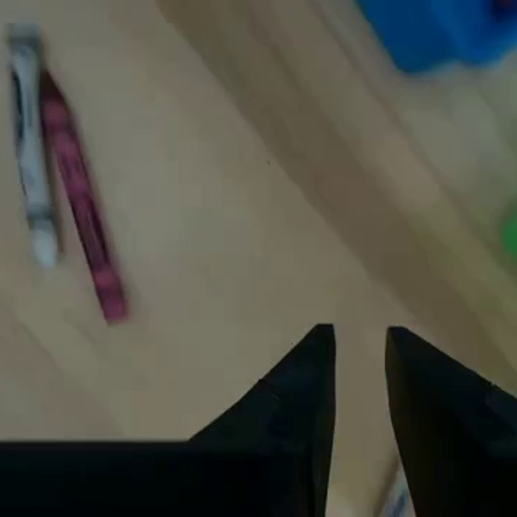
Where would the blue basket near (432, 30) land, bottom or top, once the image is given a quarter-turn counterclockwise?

Top.

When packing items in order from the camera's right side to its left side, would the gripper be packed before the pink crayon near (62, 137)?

Yes.

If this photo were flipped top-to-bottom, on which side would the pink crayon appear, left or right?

Left.

